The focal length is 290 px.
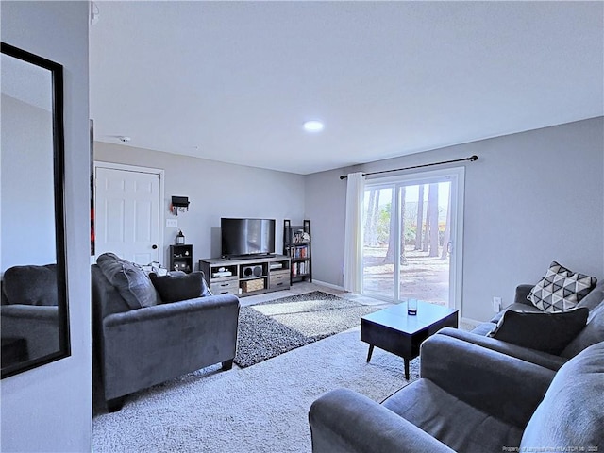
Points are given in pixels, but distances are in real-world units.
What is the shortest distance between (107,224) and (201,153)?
1.61 m

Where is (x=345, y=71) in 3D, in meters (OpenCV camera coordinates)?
(0.29, -1.03, 1.92)

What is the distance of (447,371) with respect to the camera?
4.96ft

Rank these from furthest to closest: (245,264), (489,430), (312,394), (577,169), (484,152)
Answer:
1. (245,264)
2. (484,152)
3. (577,169)
4. (312,394)
5. (489,430)

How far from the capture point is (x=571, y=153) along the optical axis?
2.88 metres

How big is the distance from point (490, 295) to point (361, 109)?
2.69m

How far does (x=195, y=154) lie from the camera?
4.46 meters

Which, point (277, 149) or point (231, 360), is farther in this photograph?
point (277, 149)

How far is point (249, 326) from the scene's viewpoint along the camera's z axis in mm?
3387

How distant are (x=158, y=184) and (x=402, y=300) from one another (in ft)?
13.4

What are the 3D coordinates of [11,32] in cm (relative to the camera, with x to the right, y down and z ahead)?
(-105, -70, 105)

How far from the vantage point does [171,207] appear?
441 centimetres

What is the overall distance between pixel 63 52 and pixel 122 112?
67.4 inches

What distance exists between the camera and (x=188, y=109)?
2.61m

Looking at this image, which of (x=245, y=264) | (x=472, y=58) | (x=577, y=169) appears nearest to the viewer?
(x=472, y=58)

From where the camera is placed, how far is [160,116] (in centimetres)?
282

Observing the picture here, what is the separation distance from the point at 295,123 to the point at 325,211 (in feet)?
9.43

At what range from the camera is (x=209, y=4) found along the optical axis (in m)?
1.34

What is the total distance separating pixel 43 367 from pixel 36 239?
1.69 ft

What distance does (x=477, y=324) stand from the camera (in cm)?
355

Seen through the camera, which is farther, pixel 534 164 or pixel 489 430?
pixel 534 164

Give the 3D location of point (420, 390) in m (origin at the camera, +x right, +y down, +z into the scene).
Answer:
(0.60, 0.84, 1.48)

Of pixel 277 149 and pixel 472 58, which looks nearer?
pixel 472 58
